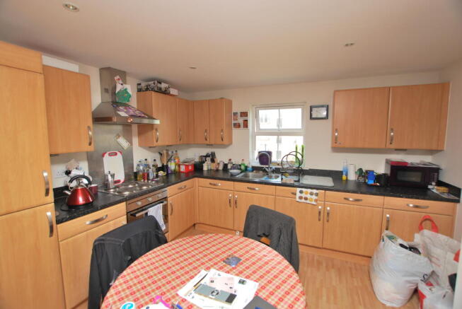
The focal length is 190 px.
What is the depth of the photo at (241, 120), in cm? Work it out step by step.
Edges: (240, 111), (240, 129)
True size ~ 29.9 cm
Apparent size = 129 - 111 = 18 px
Depth = focal length * true size / apparent size = 190 * 29.9 / 18 = 315.6 cm
